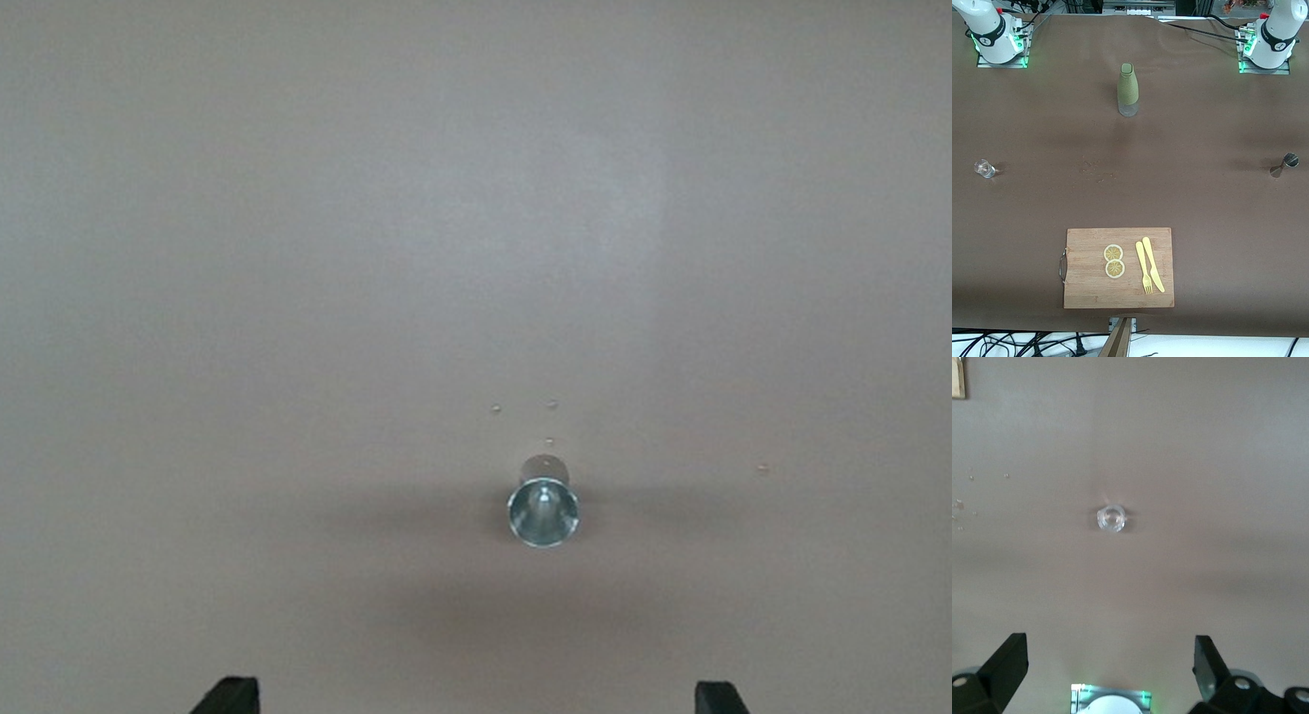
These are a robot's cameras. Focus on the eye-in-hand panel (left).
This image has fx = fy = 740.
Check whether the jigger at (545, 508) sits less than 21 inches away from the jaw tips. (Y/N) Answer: Y.
